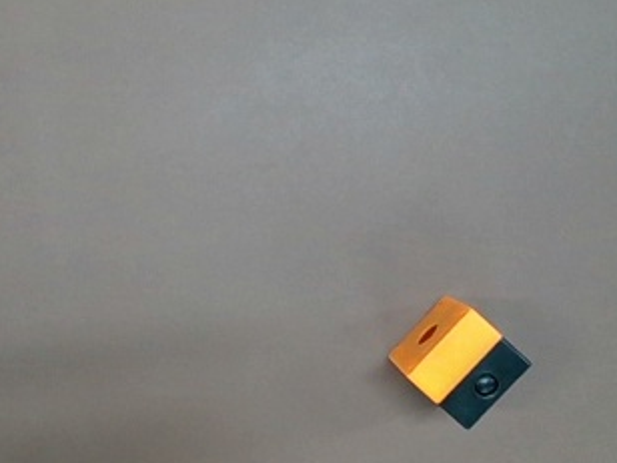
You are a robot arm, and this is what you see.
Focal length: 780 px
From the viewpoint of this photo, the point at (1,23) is 24.3 inches away.
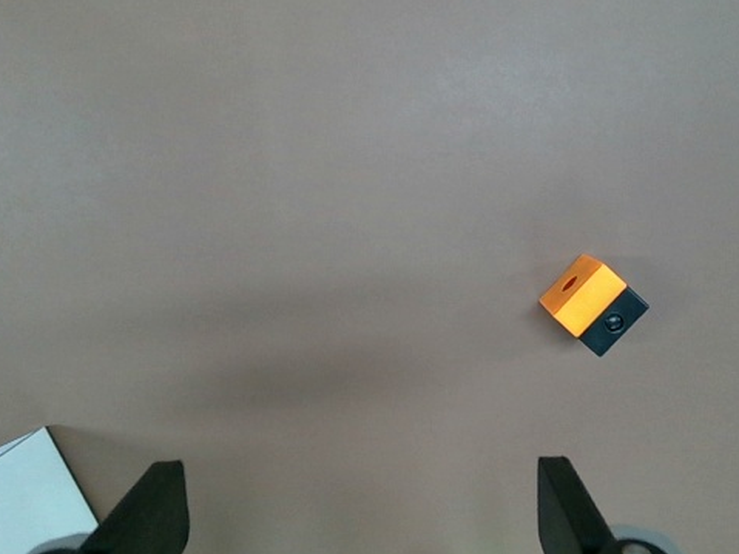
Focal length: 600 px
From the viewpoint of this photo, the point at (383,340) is 26.6 inches away.
